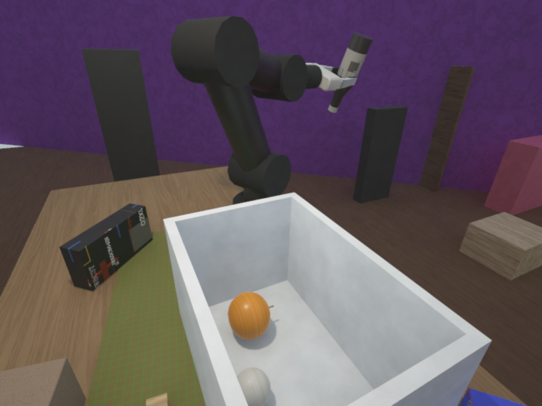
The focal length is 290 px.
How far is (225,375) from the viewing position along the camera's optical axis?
0.199 m

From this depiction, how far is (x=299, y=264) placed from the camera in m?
0.472

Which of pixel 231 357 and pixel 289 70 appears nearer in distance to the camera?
pixel 231 357

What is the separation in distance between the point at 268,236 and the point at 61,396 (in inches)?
11.89

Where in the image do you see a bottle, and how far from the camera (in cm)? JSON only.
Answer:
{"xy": [351, 65], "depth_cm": 86.0}

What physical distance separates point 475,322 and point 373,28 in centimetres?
225.9

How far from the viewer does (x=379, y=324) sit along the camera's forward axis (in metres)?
0.323

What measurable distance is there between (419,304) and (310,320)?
21.3 centimetres

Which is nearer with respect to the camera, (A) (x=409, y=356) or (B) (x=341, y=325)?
(A) (x=409, y=356)

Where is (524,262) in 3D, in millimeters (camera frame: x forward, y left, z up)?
(1640, -1426, -337)

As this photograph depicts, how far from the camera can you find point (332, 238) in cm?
37.3

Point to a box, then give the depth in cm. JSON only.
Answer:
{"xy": [106, 246], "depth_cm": 51.3}

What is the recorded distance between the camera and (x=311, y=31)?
2.522 metres

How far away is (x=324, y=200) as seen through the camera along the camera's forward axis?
254.7 centimetres

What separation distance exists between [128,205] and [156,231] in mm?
99

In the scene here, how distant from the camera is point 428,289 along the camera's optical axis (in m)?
1.594

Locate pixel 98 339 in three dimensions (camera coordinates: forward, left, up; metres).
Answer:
(0.417, 0.247, -0.195)

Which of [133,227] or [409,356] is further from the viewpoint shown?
[133,227]

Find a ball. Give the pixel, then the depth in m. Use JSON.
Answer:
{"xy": [255, 386], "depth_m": 0.317}

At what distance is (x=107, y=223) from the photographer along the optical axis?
53.4 cm
